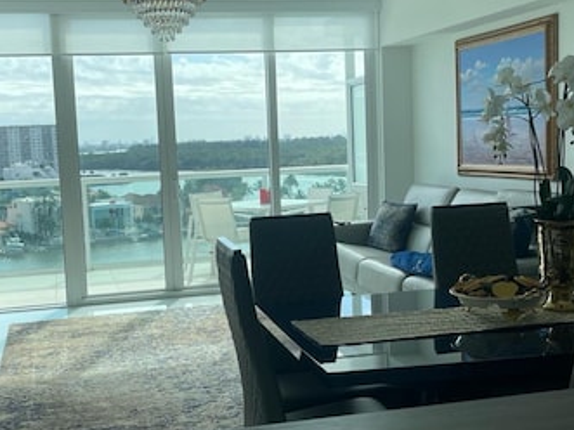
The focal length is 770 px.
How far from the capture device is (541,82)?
508cm

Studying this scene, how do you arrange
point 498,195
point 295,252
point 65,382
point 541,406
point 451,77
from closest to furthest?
point 541,406
point 295,252
point 65,382
point 498,195
point 451,77

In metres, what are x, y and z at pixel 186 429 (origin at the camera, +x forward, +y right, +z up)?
(3.53, -0.47, -0.99)

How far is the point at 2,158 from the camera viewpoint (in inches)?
243

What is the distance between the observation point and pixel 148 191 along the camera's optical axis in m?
6.58

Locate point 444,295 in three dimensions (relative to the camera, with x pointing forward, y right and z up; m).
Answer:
(3.11, 0.63, -0.32)

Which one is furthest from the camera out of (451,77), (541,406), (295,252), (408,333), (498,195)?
(451,77)

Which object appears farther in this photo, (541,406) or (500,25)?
(500,25)

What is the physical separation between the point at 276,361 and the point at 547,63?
317 cm

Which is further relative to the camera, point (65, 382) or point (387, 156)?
point (387, 156)

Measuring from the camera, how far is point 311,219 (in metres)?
3.41

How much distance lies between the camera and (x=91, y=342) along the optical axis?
5.13 m

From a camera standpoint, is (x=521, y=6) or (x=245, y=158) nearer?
(x=521, y=6)

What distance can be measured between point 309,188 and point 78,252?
214cm

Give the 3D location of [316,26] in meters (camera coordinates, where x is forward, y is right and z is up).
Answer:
(6.75, 0.26, 1.66)

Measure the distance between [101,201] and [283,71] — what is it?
1969 millimetres

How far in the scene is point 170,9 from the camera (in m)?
4.65

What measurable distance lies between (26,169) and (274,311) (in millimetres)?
3987

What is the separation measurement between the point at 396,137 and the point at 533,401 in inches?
236

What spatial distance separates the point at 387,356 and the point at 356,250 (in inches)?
148

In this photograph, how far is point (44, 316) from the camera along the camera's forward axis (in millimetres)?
6029

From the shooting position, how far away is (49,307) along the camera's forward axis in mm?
6362

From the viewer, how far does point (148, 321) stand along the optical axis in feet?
18.6
